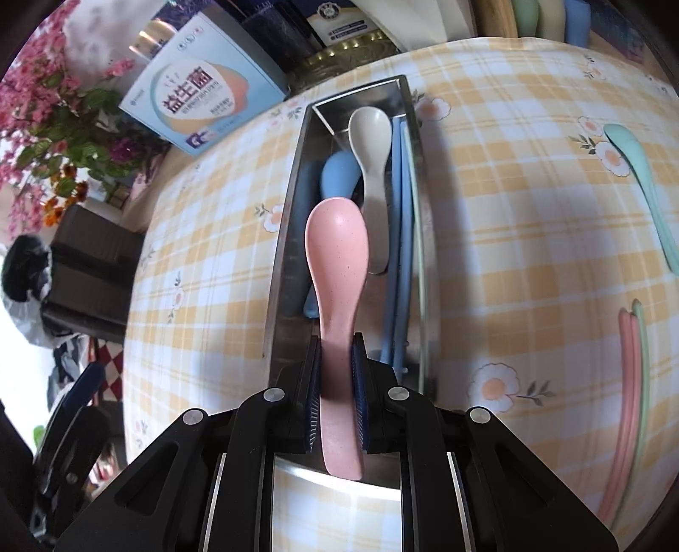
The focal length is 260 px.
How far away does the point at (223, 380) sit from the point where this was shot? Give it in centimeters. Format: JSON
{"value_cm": 21}

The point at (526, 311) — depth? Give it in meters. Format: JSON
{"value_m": 0.12}

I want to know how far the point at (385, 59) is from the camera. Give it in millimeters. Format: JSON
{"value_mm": 240}

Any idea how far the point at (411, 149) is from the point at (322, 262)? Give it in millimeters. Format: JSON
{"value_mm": 87}

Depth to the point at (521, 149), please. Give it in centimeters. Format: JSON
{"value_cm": 14}

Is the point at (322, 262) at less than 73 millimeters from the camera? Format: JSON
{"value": false}

